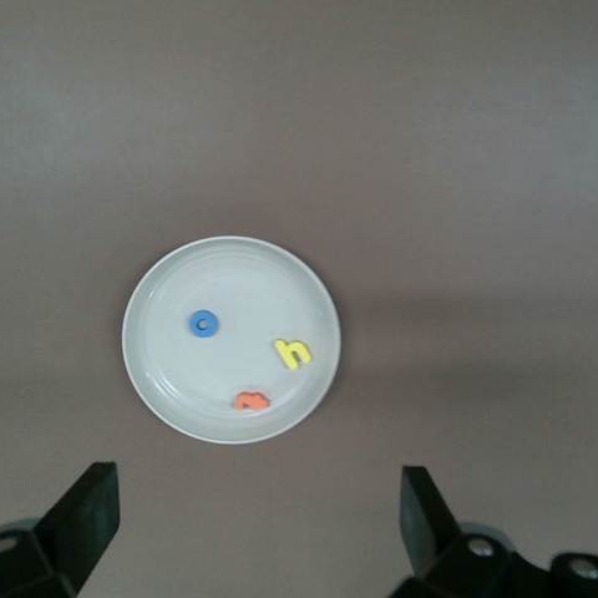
Q1. Along the line the hand is pointing, how far ahead of the fingertips does the plate near 231,335 lie? Answer in a sentence.
A1. The plate near 231,335 is 0.300 meters ahead.

Q2. What side-to-side motion aligns the claw with the plate near 231,335? Tell me briefly.
A2. From here, 0.048 meters to the left.

